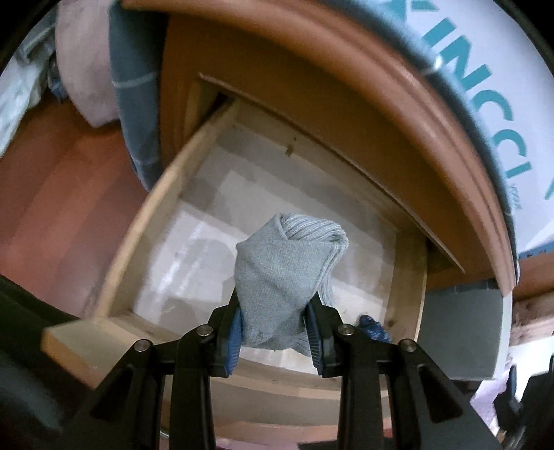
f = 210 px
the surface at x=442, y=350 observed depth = 27.4 cm
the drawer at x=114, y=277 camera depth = 13.7 cm
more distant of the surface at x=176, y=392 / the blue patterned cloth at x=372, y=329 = the blue patterned cloth at x=372, y=329
